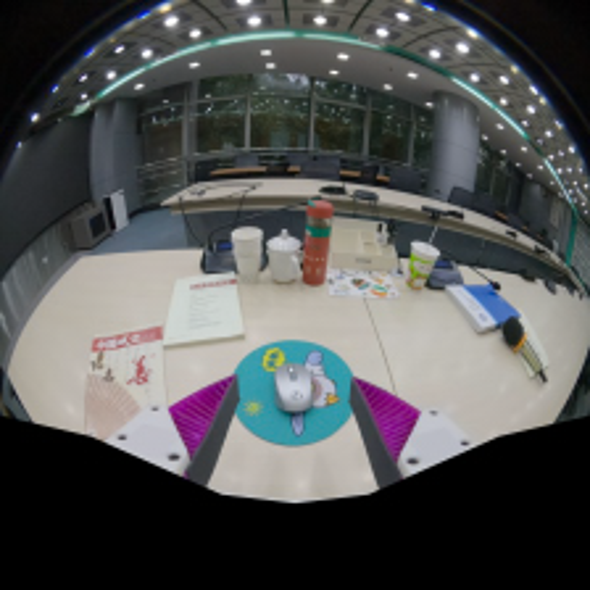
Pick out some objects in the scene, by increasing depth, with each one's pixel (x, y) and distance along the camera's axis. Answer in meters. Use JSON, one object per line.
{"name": "teal round mouse pad", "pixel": [256, 409], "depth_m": 0.337}
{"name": "silver computer mouse", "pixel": [293, 380], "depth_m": 0.352}
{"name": "red and white booklet", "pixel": [127, 372], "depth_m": 0.352}
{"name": "paper notebook", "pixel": [201, 309], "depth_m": 0.520}
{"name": "red thermos bottle", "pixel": [320, 214], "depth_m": 0.526}
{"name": "paper notebook", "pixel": [483, 306], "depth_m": 0.543}
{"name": "white paper cup", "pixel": [422, 254], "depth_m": 0.558}
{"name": "white teapot", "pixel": [285, 254], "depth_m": 0.573}
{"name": "white paper cup", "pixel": [248, 264], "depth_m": 0.598}
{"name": "colorful sticker sheet", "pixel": [343, 283], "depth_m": 0.653}
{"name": "beige storage box", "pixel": [354, 243], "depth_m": 0.726}

